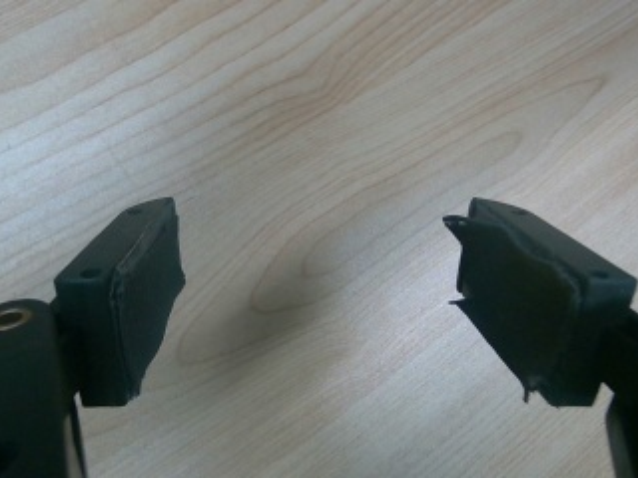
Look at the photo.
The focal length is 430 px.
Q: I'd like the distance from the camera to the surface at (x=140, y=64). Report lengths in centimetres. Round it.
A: It's 15 centimetres away.
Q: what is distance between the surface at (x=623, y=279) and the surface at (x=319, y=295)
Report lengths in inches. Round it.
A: They're about 4 inches apart.
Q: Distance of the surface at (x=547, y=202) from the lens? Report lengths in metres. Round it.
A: 0.17 metres from the camera.
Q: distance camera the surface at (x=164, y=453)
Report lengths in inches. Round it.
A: 5 inches or so.
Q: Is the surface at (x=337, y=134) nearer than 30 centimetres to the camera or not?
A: Yes.
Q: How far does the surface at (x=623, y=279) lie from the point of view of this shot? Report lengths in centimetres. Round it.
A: Approximately 7 centimetres.
